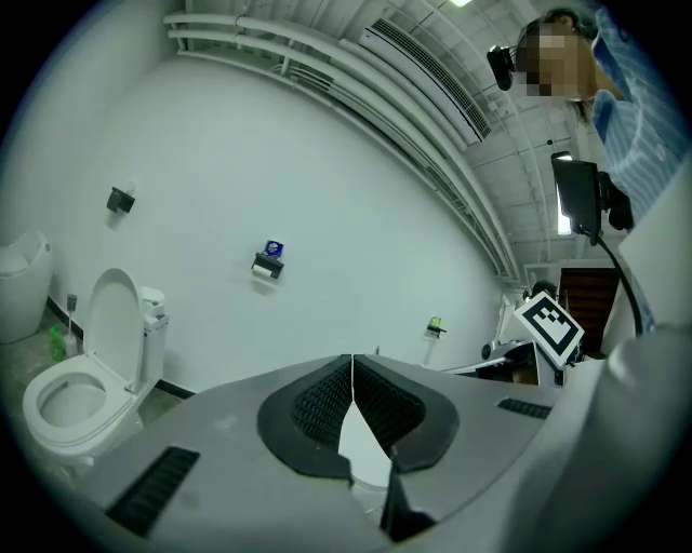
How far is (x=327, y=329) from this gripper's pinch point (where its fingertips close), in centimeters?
106.3

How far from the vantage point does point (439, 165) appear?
129.8cm

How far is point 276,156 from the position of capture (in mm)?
915

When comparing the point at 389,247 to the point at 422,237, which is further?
the point at 422,237

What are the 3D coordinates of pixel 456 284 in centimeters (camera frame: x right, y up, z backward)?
(141.0, -12.1, -193.3)

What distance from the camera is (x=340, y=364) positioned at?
0.310ft

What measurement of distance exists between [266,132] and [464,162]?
5.664 ft

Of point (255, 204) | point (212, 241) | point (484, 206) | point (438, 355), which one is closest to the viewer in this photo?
point (212, 241)

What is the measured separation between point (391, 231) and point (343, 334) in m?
0.942

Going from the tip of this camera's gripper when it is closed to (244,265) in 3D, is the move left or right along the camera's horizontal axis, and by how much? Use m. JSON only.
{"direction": "left", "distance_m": 0.622}

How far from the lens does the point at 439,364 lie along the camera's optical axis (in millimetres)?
1814

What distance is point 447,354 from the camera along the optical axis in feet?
6.200

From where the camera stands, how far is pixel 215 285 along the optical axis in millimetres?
783

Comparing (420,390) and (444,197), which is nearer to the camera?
(420,390)

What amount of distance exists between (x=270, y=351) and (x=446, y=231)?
2153 mm

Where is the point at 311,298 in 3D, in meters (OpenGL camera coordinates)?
(-0.249, -0.153, -1.056)

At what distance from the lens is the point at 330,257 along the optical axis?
1.113m

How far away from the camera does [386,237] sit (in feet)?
4.422

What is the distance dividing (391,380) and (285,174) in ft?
4.042

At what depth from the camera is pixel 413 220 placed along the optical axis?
1.514m

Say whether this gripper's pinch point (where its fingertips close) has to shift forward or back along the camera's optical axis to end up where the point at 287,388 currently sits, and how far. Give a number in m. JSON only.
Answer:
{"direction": "back", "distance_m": 0.045}

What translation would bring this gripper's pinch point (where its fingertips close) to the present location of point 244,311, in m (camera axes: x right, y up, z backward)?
(-0.629, -0.162, -0.751)

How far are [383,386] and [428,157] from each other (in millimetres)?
1953

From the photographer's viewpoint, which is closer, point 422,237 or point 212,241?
point 212,241

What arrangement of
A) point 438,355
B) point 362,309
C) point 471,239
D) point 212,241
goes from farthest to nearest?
1. point 471,239
2. point 438,355
3. point 362,309
4. point 212,241

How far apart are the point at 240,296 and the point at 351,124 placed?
1682 mm

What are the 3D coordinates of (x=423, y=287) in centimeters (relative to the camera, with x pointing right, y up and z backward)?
(75.0, -12.7, -158.5)
